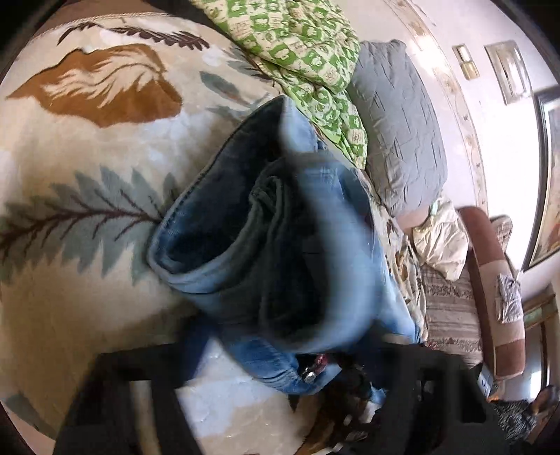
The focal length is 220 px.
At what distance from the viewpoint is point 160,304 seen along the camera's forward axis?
96mm

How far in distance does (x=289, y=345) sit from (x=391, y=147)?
57.3cm

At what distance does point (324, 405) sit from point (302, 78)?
50.7 cm

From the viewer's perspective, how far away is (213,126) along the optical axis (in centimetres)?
16.4

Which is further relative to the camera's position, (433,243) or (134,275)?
(433,243)

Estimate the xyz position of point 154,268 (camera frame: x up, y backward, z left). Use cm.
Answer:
(-1.5, -9.7, 6.5)

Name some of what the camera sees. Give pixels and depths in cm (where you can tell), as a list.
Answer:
- green checked quilt [308, 60]: 28.6 cm
- bed [70, 298]
- grey pillow [399, 130]: 46.1 cm

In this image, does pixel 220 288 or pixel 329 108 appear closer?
pixel 220 288

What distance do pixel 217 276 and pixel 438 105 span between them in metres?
1.077

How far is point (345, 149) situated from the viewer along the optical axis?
48.7 cm

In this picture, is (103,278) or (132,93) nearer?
(103,278)

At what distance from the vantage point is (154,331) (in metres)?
0.088

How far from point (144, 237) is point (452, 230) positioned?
1.109 m

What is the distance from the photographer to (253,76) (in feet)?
0.884

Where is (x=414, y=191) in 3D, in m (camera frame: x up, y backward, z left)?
(0.148, -0.542, -0.409)

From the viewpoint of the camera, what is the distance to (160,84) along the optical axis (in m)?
0.123

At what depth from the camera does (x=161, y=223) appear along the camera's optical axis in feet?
0.356

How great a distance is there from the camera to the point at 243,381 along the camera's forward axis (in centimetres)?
11.4
